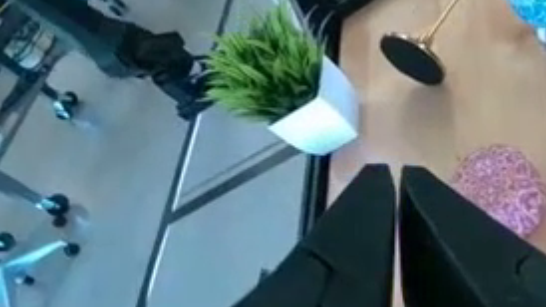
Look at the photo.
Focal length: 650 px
For the plant at <266, 58>, the width is 113 millimetres.
In this image, the depth of the gold holder is roughly 567 millimetres.
From the lens, the plant at <266, 58> is about 574 millimetres away.
